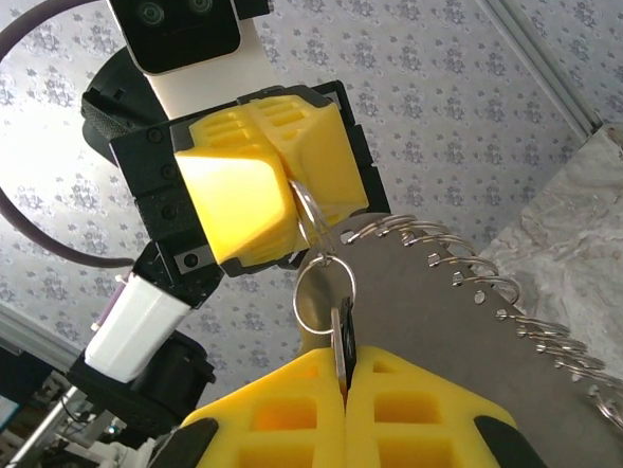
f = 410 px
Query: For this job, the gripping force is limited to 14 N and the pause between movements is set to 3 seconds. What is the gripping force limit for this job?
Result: 14 N
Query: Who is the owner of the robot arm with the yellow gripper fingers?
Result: The photo does not show who owns the robot arm, so I cannot tell.
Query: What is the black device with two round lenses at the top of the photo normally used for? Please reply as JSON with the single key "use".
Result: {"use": "capturing images"}
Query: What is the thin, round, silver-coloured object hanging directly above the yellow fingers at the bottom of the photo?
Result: A metal ring
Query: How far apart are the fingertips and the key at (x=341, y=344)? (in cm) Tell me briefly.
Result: Measured at the fingertips, my distance to the key at (x=341, y=344) is 1.3 cm.
